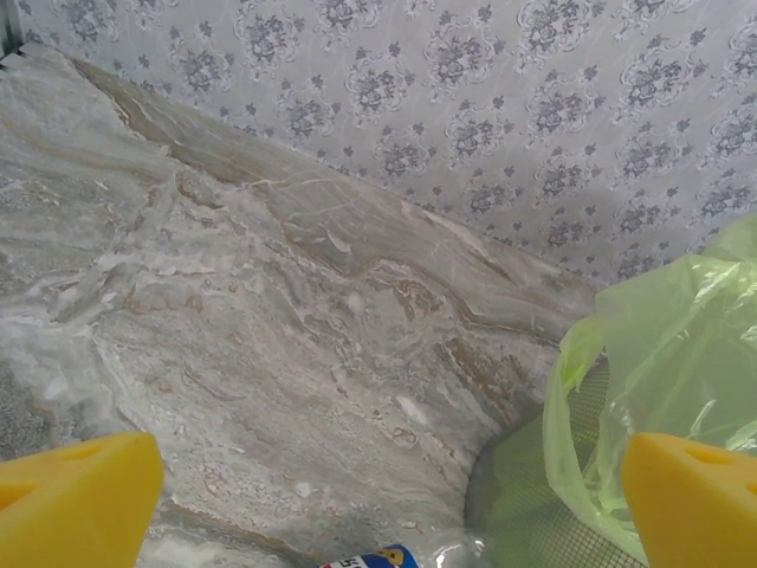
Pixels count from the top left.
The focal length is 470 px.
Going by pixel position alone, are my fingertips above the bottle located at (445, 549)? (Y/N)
Y.

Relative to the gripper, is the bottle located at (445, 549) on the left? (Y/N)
N.

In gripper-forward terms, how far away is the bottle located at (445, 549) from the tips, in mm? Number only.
157

